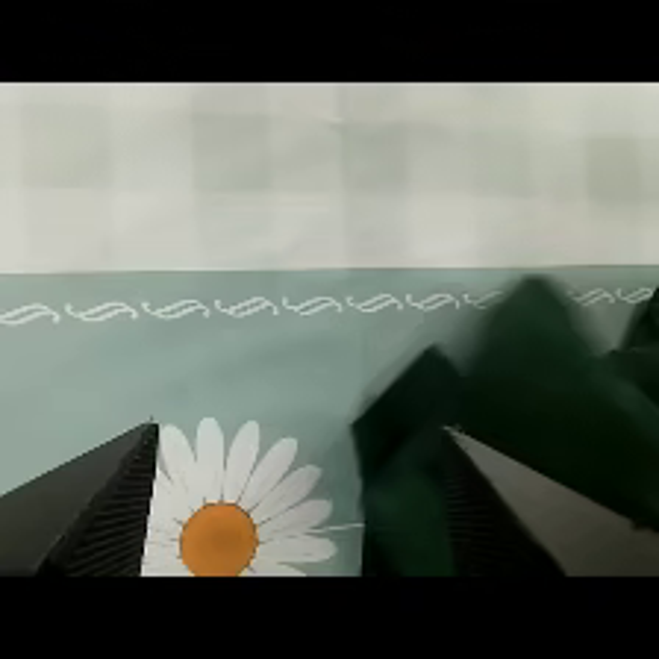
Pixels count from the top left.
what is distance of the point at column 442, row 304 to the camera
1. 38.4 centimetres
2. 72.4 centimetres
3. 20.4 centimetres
1
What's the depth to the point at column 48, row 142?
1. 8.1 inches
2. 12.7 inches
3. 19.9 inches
2
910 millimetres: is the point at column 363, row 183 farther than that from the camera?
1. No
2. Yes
1
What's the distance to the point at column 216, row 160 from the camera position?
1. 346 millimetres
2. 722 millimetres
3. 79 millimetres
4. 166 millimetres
1
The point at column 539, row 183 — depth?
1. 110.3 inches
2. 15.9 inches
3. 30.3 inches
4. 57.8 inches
2
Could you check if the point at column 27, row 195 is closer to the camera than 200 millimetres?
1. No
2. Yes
1
